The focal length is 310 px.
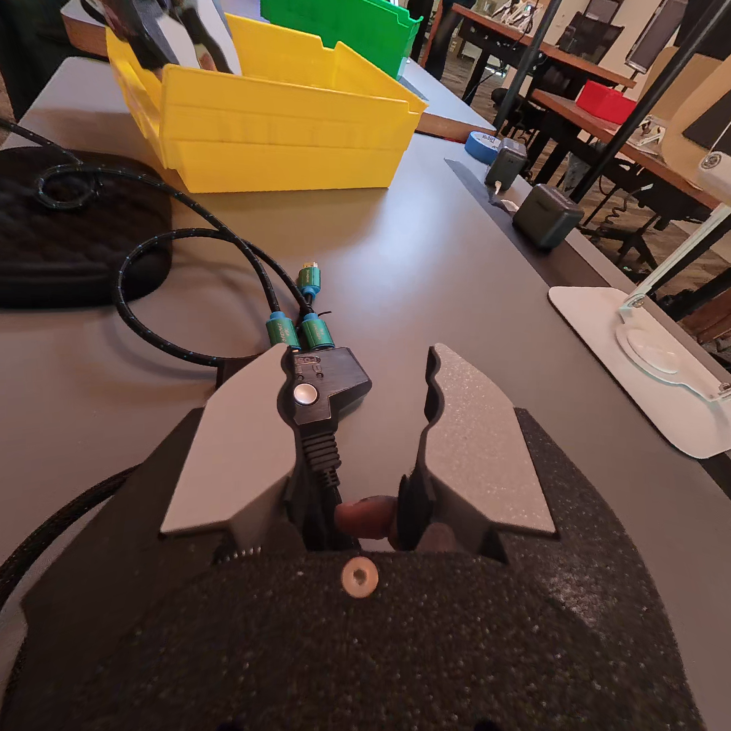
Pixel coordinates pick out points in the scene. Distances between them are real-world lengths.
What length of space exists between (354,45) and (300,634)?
86.6 cm

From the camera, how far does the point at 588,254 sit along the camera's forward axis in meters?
0.50

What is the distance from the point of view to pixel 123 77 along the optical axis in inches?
12.44

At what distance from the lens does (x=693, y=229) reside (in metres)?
3.35

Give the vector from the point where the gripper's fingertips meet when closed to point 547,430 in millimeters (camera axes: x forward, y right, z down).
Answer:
(109, 152, 62)

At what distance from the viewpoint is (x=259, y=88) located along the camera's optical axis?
10.42 inches

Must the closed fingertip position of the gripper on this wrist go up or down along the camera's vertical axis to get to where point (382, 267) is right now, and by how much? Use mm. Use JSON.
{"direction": "up", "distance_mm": 97}

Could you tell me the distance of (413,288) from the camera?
1.050 feet

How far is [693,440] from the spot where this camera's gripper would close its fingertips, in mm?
350

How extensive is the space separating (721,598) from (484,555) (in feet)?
0.92

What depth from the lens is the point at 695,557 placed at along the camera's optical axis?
0.720ft

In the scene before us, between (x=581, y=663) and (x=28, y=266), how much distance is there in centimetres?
30.2

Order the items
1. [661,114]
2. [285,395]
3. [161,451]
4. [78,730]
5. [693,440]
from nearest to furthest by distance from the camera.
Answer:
[78,730] < [161,451] < [285,395] < [693,440] < [661,114]

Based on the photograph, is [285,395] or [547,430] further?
[547,430]

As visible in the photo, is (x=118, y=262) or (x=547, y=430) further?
(x=547, y=430)

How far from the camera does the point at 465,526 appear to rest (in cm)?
6.6

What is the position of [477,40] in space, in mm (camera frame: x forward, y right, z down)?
(2181, 798, -2311)

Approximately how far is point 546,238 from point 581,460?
33.8cm

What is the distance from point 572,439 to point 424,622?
0.27 meters

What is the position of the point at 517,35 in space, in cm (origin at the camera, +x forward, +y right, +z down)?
(177.6, 88.3, -191.0)

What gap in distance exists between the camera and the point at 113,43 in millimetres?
328

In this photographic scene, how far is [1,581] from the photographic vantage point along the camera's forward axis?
11.5cm

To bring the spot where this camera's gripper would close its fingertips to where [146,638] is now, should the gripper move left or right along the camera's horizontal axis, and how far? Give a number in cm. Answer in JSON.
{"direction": "left", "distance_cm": 2.9}

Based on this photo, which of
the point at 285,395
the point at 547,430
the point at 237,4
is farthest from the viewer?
the point at 237,4

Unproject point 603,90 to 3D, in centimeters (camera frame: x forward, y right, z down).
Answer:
(157.7, 122.2, -141.2)

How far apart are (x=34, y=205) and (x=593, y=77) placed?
9.130 ft

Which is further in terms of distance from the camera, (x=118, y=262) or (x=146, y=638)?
(x=118, y=262)
